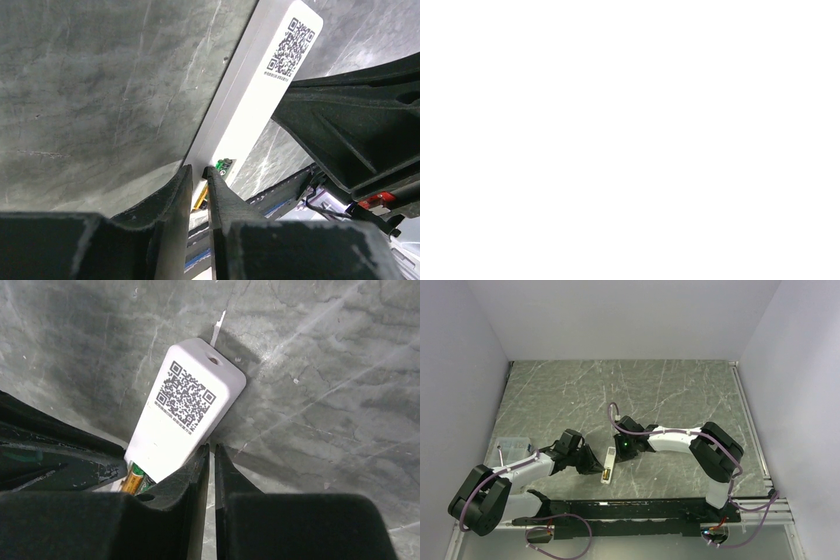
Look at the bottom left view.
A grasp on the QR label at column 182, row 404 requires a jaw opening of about 25 mm.
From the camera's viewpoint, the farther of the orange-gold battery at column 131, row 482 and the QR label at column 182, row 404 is the orange-gold battery.
